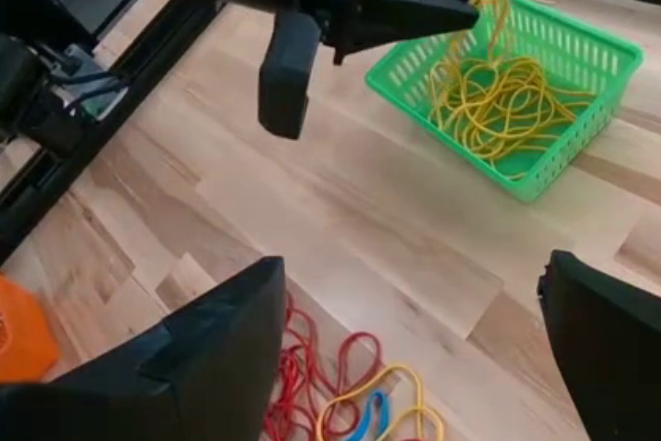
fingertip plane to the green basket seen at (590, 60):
244 mm
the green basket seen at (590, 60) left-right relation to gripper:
Right
